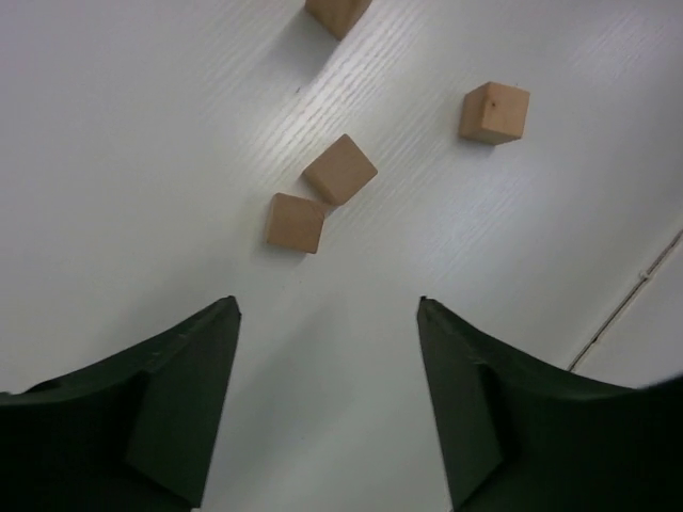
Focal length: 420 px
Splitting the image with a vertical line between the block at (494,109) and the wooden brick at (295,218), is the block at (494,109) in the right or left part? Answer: right
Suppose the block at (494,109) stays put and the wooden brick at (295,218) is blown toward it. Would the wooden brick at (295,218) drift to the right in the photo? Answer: yes
